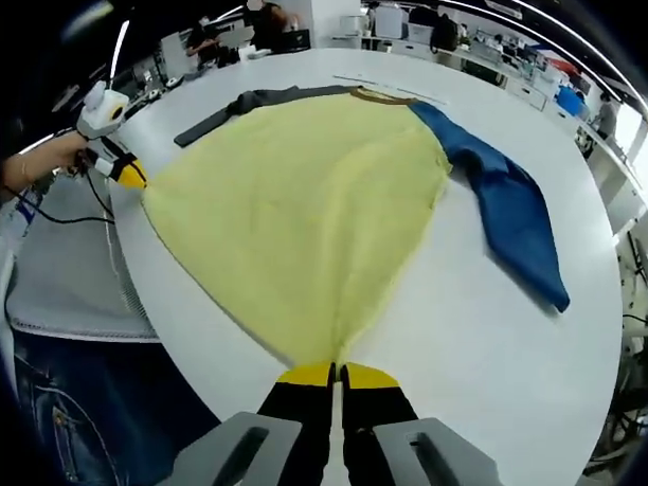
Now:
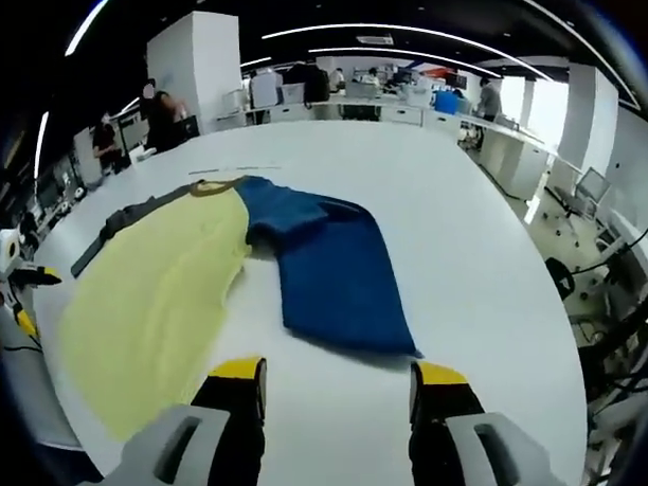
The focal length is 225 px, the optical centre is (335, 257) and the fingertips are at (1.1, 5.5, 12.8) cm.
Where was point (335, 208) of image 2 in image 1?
[512, 165]
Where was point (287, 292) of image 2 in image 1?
[491, 222]
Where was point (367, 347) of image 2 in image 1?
[541, 288]
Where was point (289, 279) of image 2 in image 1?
[490, 210]
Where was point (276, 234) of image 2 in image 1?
[482, 166]
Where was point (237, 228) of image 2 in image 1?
[429, 143]
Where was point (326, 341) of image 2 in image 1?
[516, 274]
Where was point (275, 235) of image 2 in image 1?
[481, 167]
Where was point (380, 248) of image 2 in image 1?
[545, 218]
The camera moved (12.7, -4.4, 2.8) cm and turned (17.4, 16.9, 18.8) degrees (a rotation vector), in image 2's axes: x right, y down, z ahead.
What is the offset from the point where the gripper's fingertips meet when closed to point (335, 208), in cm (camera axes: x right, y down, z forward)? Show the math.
Same point in image 1: (512, 165)
Lens distortion: too large to triangulate
Depth by eye ≈ 27.4 cm
Right of the camera ≈ 0.0 cm
Down from the camera ≈ -6.2 cm
Offset = (right, down, depth) - fingertips = (0.0, -6.2, 27.4) - (1.1, 5.5, 12.8) = (-1.1, -11.7, 14.6) cm
Is that point where the fingertips would close? no
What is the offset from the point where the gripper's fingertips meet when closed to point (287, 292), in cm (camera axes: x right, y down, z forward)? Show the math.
Same point in image 1: (491, 222)
Lens distortion: too large to triangulate
Depth by eye ≈ 19.4 cm
Right of the camera = (x - centre x) * depth / focal length = (287 - 335) * 19.4 / 225 = -4.1 cm
Down from the camera = (y - centre y) * depth / focal length = (292 - 257) * 19.4 / 225 = 3.0 cm
Offset = (right, down, depth) - fingertips = (-4.1, 3.0, 19.4) - (1.1, 5.5, 12.8) = (-5.2, -2.5, 6.6) cm
Is that point where the fingertips would close? no
